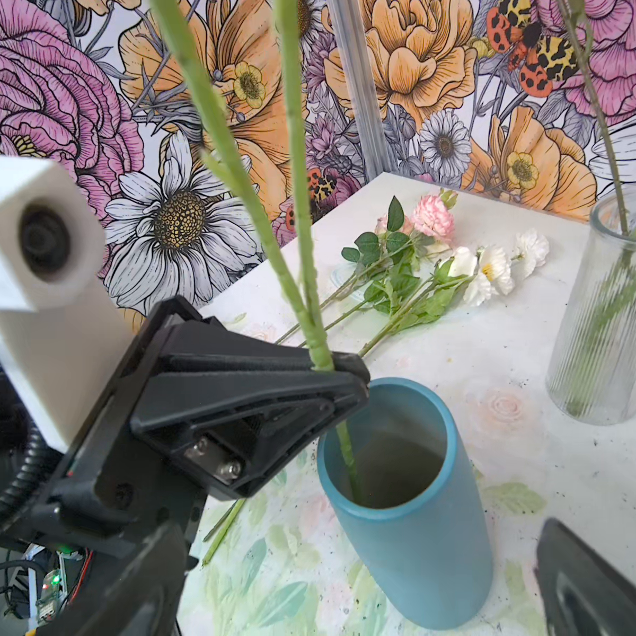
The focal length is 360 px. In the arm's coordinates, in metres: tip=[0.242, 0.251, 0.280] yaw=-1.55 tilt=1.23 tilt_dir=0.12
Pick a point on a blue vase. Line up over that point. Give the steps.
Blue vase: pixel (411, 550)
Spot straight below the gripper: below the picture
Error right in the picture ≈ 0.001 m
Error up in the picture ≈ 0.019 m
Picture right, in the arm's axes = (cos(yaw), sin(yaw)) = (cos(-1.55), sin(-1.55)) = (0.021, -1.000)
Picture up, in the arm's axes = (-sin(yaw), cos(yaw)) = (1.000, 0.021)
Move = error right × picture right + error up × picture up = 0.001 × (0.021, -1.000) + 0.019 × (1.000, 0.021) = (0.019, -0.001) m
New position = tip + move = (0.242, 0.251) + (0.019, -0.001) = (0.261, 0.250) m
Length of the move = √(0.019² + (-0.001)²) = 0.019 m
Lined up before the move (within 0.02 m)? 0.019 < 0.02, so yes
